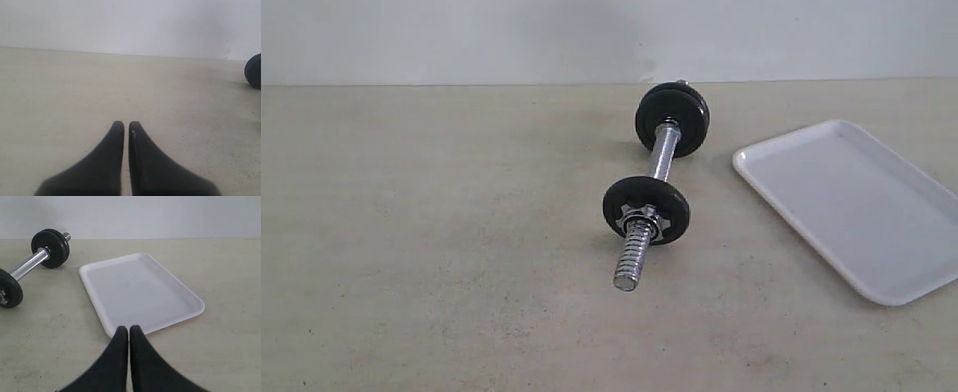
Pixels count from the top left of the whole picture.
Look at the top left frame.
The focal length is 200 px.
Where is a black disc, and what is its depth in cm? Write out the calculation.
Location: (255, 70)
Edge pixels: (252, 56), (252, 87)
Size in the image = 87 − 56 = 31 px
Physical size ≈ 6.9 cm
Distance = focal length × physical size ÷ size in the image = 200 × 6.9 ÷ 31 = 44.5 cm
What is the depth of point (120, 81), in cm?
47.4
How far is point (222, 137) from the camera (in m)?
0.34
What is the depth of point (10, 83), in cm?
44.1
